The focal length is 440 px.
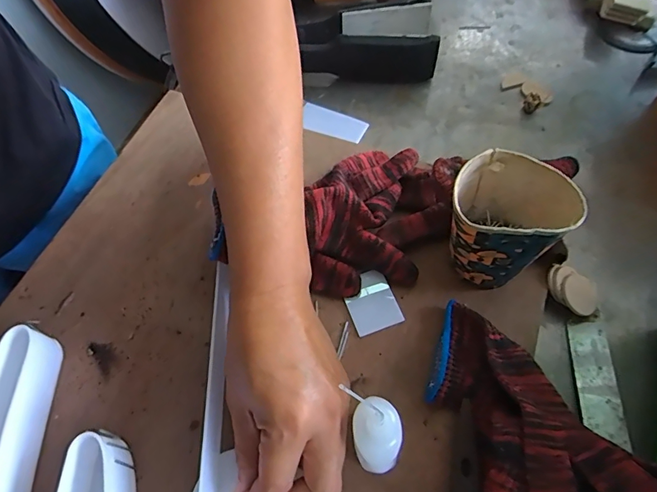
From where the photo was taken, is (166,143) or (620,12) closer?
(166,143)

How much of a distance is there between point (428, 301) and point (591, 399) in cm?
13.5

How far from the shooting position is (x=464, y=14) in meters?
0.562

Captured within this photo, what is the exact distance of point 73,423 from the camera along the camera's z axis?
0.329 metres

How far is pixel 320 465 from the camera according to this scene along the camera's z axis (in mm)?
264

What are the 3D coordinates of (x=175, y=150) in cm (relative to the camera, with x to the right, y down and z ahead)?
(-15.4, -9.6, 44.4)

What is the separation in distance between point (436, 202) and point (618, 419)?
209 millimetres

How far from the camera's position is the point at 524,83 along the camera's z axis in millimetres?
489

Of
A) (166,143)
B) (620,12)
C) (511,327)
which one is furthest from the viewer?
(620,12)

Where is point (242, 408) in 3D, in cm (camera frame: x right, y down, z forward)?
(-5.5, 10.4, 28.4)

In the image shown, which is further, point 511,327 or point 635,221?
point 635,221

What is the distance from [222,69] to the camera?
272 millimetres

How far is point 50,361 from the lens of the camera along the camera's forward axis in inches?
13.46

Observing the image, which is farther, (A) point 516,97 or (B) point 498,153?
(A) point 516,97

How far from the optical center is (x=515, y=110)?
1.573 ft

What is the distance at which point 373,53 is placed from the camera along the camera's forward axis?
482mm

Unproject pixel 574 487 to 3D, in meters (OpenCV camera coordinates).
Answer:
(0.142, 0.139, 0.256)

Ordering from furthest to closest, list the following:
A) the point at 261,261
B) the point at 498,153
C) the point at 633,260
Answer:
the point at 633,260 > the point at 498,153 > the point at 261,261

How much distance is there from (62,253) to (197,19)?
0.828 ft

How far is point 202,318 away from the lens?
1.186 feet

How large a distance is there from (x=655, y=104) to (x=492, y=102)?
6.60 inches

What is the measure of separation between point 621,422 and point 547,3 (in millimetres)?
505

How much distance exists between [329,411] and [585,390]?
20.5 centimetres
